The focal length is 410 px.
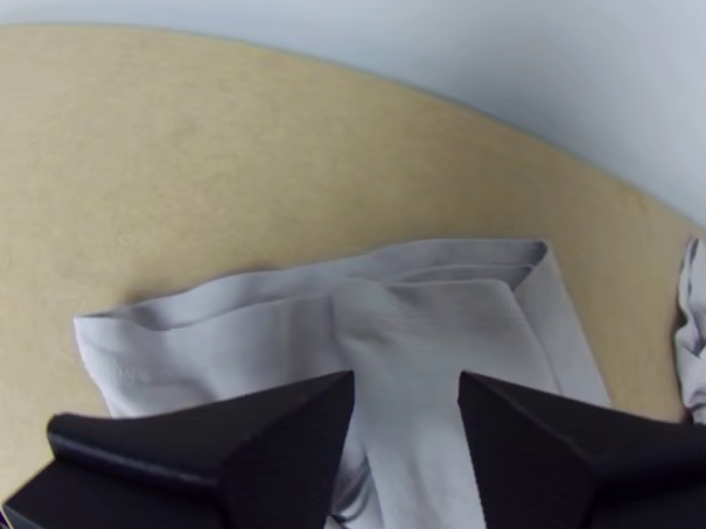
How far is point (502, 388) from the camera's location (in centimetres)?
7.4

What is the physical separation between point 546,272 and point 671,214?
197 millimetres

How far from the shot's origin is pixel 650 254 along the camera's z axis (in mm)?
226

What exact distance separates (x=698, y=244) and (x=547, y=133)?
17.2 cm

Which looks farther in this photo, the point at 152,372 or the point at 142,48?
the point at 142,48

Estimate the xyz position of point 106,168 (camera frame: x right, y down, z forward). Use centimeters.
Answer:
(-10.3, -4.0, 14.1)

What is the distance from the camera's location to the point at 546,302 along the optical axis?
0.568ft

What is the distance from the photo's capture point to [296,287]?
0.15 metres

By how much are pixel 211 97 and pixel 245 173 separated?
0.05 meters

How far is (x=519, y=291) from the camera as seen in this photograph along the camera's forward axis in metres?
0.17

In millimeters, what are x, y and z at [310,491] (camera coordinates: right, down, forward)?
(-10, 45, 71)

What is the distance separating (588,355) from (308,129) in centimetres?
17.6

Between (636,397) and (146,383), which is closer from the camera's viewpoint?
(146,383)

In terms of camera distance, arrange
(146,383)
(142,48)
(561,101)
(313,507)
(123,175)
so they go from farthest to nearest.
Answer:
1. (561,101)
2. (142,48)
3. (123,175)
4. (146,383)
5. (313,507)

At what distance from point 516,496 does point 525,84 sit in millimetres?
230

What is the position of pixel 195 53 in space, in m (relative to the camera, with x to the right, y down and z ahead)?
(-0.083, -0.107, 0.174)

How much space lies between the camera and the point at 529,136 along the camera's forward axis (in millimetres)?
222

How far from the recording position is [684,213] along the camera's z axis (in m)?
0.30

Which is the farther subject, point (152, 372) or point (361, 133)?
point (361, 133)

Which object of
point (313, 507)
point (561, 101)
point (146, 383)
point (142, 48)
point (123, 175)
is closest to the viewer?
point (313, 507)

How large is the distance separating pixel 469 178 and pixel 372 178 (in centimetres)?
5.2

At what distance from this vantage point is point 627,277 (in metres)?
0.21

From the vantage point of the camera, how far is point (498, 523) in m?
0.07
